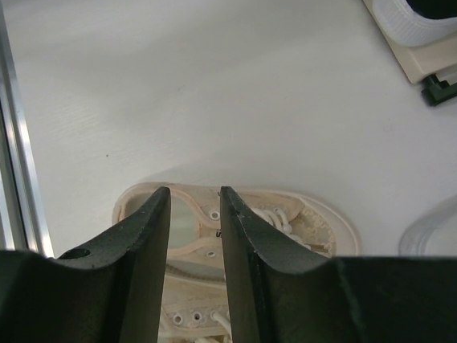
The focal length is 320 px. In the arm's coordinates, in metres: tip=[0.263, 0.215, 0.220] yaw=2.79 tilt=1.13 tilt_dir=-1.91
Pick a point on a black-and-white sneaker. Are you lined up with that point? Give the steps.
Black-and-white sneaker: pixel (417, 7)
Spot straight below the gripper: (201, 214)
Error right in the image ≈ 0.215 m
Error up in the image ≈ 0.200 m
Image right, in the arm's axes = (cos(yaw), sin(yaw)) = (cos(2.79), sin(2.79)) = (-0.939, 0.344)
Image up, in the arm's axes = (-sin(yaw), cos(yaw)) = (-0.344, -0.939)
Move = error right × image right + error up × image up = 0.215 × (-0.939, 0.344) + 0.200 × (-0.344, -0.939) = (-0.271, -0.114) m
Goal = tip + move = (0.263, 0.215) + (-0.271, -0.114) = (-0.008, 0.101) m
Distance to move = √((-0.271)² + (-0.114)²) = 0.294 m
Lined up (within 0.02 m)? 0.294 ≥ 0.02, so no
